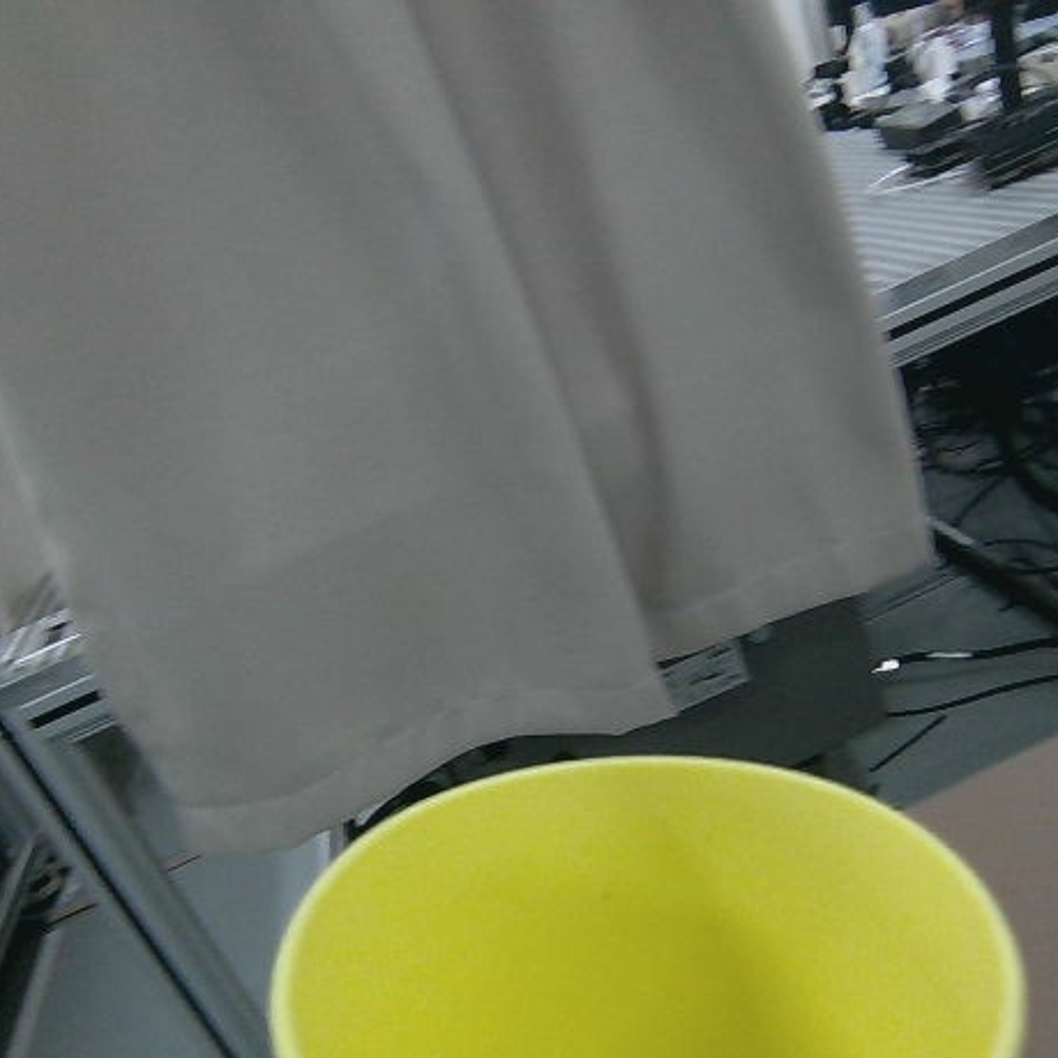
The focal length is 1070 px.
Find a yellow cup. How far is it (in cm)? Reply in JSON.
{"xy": [625, 932], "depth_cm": 15.4}
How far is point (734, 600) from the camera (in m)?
0.603
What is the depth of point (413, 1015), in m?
0.138
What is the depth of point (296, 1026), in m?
0.117
